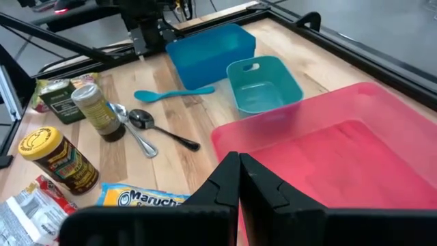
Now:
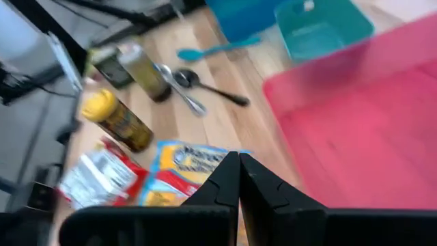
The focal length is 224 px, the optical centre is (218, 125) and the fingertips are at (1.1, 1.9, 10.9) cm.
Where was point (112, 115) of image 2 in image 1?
[54, 152]
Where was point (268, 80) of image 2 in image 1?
[218, 127]
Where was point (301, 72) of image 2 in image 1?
[247, 123]
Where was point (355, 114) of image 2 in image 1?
[290, 163]
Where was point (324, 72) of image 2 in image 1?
[266, 125]
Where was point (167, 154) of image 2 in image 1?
[111, 197]
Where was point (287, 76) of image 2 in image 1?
[235, 125]
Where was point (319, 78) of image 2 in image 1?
[262, 129]
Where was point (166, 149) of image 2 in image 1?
[111, 192]
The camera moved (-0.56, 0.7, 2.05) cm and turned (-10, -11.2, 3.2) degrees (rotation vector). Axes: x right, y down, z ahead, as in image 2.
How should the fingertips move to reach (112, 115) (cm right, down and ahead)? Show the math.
In image 1: (54, 152)
Lens distortion: small
Corrected for the turn = (54, 152) rotated by (10, 11.2, -3.2) degrees = (115, 119)
Shift in y = 119 − 115 = 4 px, too small to triangulate
Depth ≈ 30.7 cm
Right of the camera ≈ -14.7 cm
Down from the camera ≈ -1.4 cm
Offset = (right, down, depth) − fingertips = (-14.7, -1.4, 30.7) − (1.1, 1.9, 10.9) = (-15.8, -3.3, 19.8) cm
If I closed now, would that point be between the fingertips? no
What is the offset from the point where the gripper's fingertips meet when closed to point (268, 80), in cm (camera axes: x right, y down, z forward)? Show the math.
In image 1: (218, 127)
Lens distortion: small
Corrected for the turn = (218, 127) rotated by (10, 11.2, -3.2) degrees = (262, 86)
Shift in x = 262 − 268 = -6 px, too small to triangulate
Depth ≈ 27.4 cm
Right of the camera = (x − centre x) × depth ÷ focal length = (268 − 218) × 27.4 ÷ 224 = 6.1 cm
Down from the camera = (y − centre y) × depth ÷ focal length = (80 − 125) × 27.4 ÷ 224 = -5.5 cm
Offset = (right, down, depth) − fingertips = (6.1, -5.5, 27.4) − (1.1, 1.9, 10.9) = (5.0, -7.4, 16.5) cm
If I closed now, would that point be between the fingertips? no
